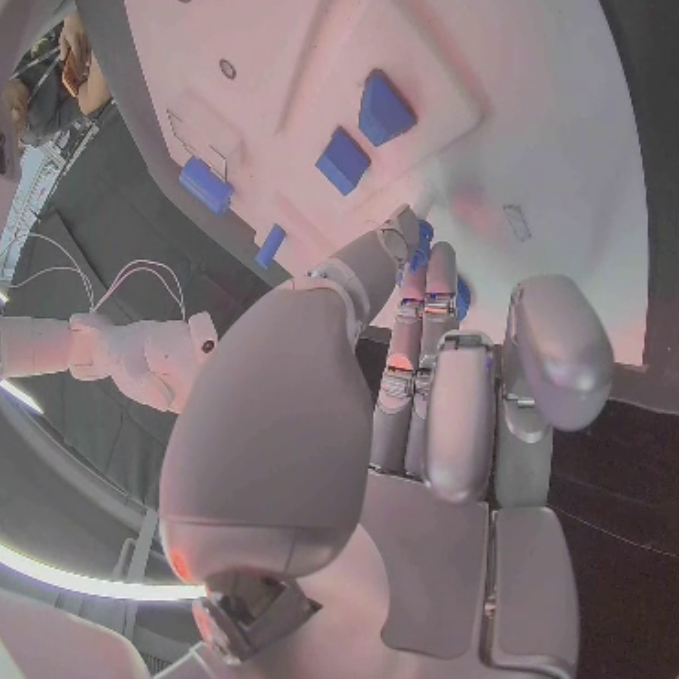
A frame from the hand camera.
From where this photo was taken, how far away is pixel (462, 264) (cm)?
15.2 cm
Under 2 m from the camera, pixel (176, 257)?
yes
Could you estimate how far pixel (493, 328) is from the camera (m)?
0.179 m
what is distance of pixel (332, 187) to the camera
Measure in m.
0.162 m
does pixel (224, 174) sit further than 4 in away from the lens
yes
